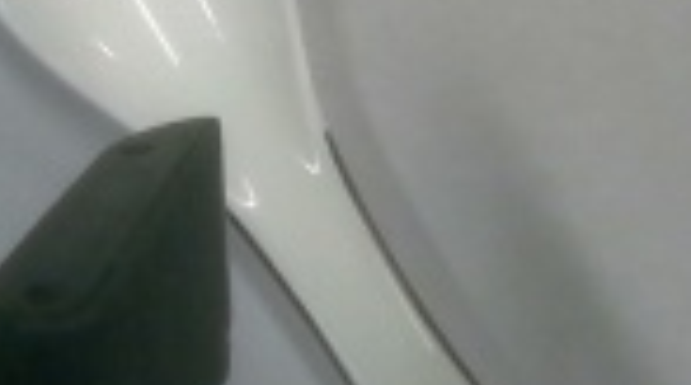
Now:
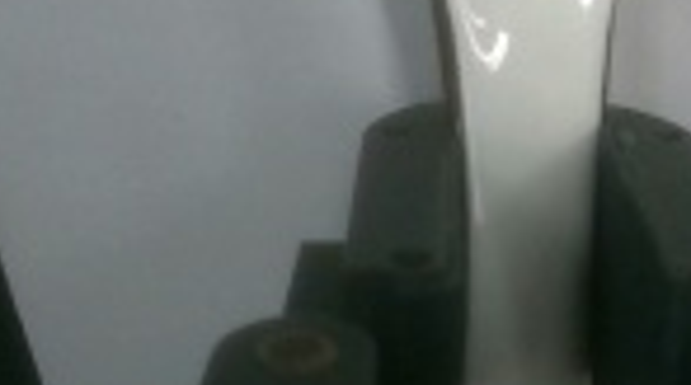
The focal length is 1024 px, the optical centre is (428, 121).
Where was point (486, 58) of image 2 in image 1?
[248, 205]
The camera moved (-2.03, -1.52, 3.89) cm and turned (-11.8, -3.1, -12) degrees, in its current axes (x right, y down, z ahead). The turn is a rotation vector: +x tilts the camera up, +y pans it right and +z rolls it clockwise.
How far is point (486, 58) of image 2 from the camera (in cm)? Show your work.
Match in image 1: (248, 205)
Lens distortion: small
Corrected for the turn = (248, 205) rotated by (11.8, 3.1, 12) degrees = (312, -39)
Disparity in x = 312 - 486 = -174 px
Pixels from centre = 312 - 428 = -116 px
Depth = (focal length * move right - pixels from centre * move ahead) / disparity = (1024 * (-2.03) - (-116) * 3.89) / (-174) = (-2078.72 - (-451.24)) / (-174) = -1627.48 / (-174) = 9.4 cm
